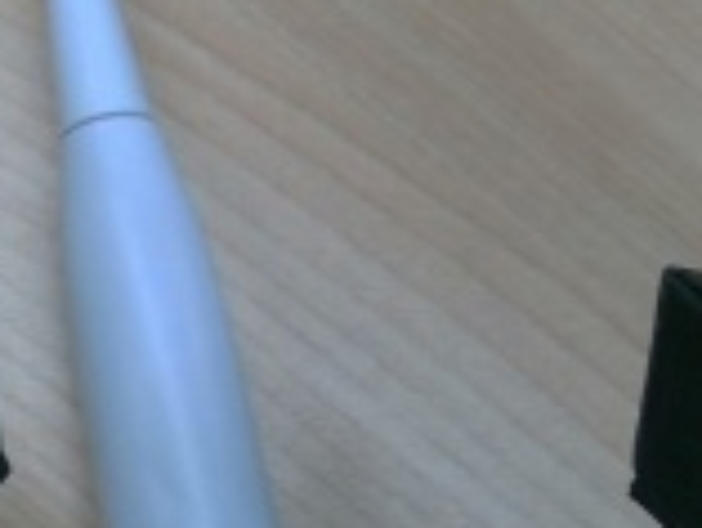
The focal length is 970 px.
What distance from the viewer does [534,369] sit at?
6.84 inches

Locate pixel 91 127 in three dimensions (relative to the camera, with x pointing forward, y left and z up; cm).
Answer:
(15.1, 4.1, 2.2)

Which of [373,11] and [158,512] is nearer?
[158,512]

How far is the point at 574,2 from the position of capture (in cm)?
19.9

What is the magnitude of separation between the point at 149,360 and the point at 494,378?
2.46 inches

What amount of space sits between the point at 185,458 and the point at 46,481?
2.7cm

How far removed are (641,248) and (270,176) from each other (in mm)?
70

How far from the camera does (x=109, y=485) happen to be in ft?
0.455

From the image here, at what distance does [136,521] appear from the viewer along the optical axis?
135 millimetres

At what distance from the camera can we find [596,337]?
0.587 ft

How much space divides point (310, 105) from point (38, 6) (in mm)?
53

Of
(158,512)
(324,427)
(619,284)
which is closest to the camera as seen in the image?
(158,512)

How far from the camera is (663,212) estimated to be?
19.0 cm

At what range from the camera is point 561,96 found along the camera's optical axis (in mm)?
191

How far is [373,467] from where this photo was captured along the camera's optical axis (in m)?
0.162

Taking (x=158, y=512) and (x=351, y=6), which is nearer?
(x=158, y=512)

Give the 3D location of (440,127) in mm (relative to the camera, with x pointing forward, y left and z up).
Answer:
(183, -16, 25)

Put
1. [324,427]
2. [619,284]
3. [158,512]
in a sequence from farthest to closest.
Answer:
1. [619,284]
2. [324,427]
3. [158,512]

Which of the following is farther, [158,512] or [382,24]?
[382,24]

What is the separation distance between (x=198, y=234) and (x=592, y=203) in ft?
0.250

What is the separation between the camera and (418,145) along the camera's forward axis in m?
0.181

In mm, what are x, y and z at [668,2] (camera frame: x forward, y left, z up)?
(204, -63, 53)

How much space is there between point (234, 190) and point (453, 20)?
56 mm
